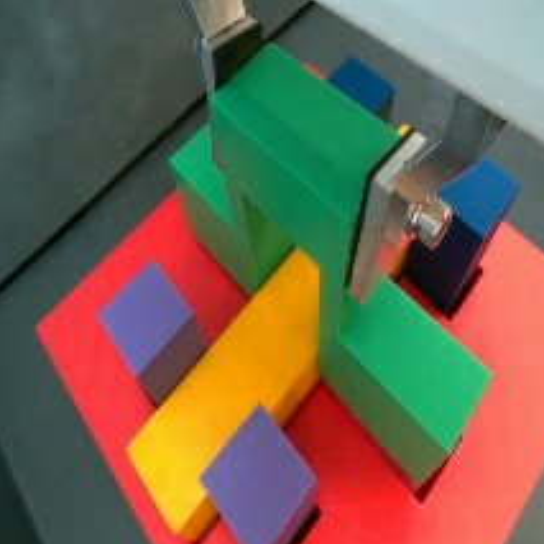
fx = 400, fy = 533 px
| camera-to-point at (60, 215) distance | 31.7 cm |
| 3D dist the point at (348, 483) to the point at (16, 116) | 30.1 cm |
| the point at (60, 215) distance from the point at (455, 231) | 28.7 cm |
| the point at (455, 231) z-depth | 17.9 cm |
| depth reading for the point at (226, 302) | 22.6 cm |
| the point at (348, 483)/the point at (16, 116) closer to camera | the point at (348, 483) |
